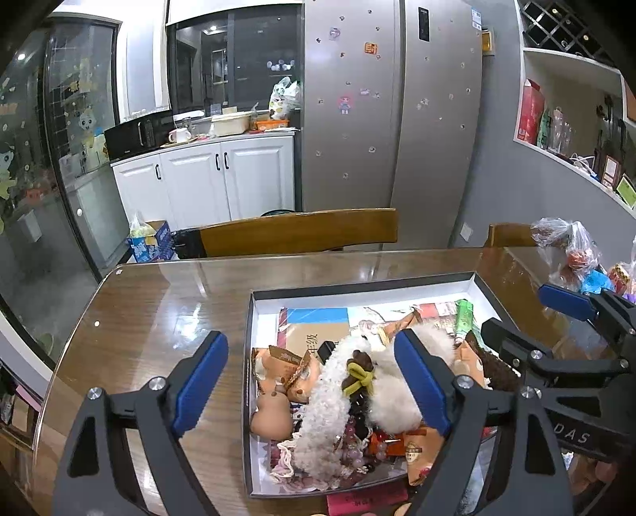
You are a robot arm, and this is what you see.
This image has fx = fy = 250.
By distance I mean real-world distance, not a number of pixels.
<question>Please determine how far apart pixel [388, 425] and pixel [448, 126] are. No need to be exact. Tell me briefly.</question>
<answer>The distance separating pixel [388, 425] and pixel [448, 126] is roughly 1265 millimetres.</answer>
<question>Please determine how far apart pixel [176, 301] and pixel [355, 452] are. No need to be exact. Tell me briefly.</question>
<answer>The distance separating pixel [176, 301] and pixel [355, 452] is roughly 296 millimetres.</answer>
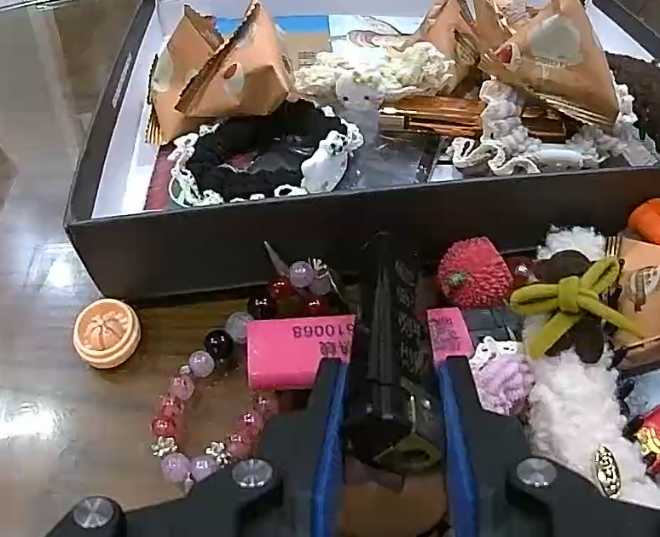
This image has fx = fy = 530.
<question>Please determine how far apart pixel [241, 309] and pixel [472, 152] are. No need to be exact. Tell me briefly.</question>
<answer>The distance separating pixel [241, 309] and pixel [472, 152] is roughly 107 millimetres.</answer>
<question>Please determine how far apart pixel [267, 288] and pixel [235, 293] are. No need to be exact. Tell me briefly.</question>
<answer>The distance separating pixel [267, 288] and pixel [235, 293] is roughly 12 millimetres.</answer>
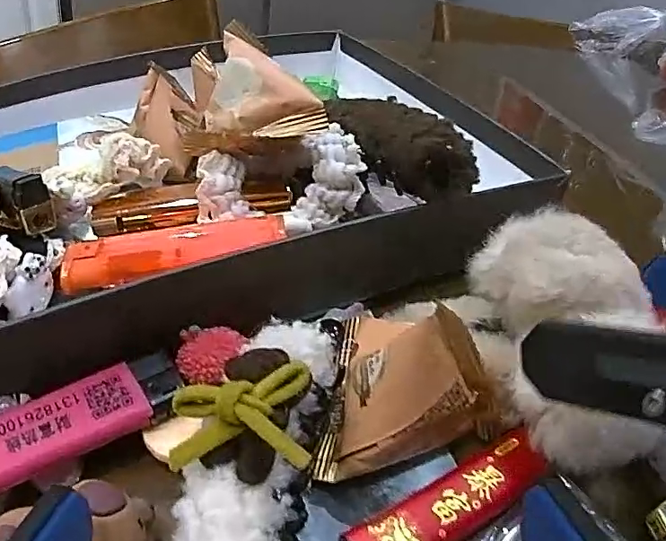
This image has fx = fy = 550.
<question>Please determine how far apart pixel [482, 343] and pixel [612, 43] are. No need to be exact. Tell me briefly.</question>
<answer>The distance separating pixel [482, 343] and pixel [612, 43] is roughly 732 millimetres.</answer>
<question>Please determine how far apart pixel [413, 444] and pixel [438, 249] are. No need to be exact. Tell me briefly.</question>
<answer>The distance separating pixel [413, 444] and pixel [438, 249] is roughly 86 millimetres.</answer>
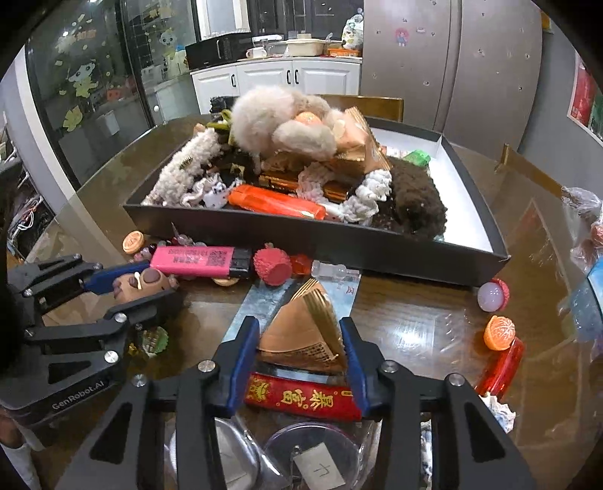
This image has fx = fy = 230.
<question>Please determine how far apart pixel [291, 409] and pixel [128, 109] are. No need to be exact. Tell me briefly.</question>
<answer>The distance separating pixel [291, 409] and pixel [128, 109] is roughly 1924 millimetres.</answer>
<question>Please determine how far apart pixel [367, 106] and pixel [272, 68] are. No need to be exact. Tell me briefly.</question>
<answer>The distance separating pixel [367, 106] and pixel [272, 68] is roughly 1283 millimetres.</answer>
